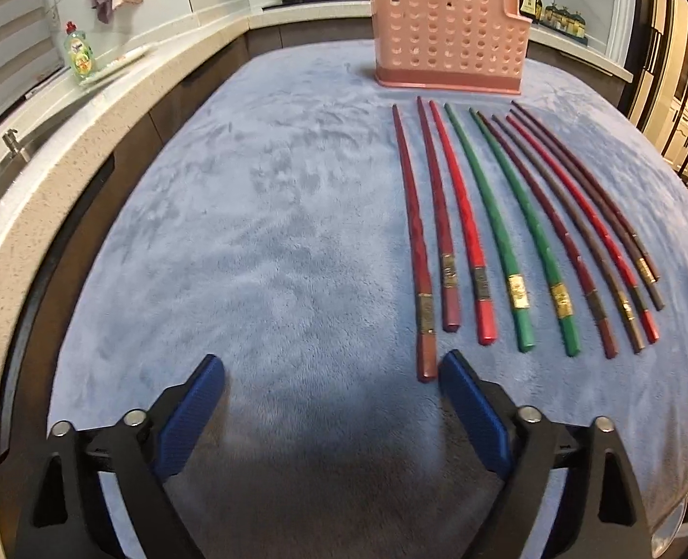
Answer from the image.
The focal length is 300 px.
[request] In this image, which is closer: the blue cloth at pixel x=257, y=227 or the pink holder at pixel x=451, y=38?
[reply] Going with the blue cloth.
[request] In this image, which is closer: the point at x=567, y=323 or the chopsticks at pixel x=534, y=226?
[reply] Going with the point at x=567, y=323.
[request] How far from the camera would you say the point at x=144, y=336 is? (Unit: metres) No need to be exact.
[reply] About 0.13 m.
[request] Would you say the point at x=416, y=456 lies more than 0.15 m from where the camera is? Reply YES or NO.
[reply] NO
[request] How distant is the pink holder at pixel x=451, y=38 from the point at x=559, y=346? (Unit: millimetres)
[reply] About 300 mm apart.
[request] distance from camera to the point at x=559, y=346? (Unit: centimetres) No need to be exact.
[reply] Roughly 12 cm.
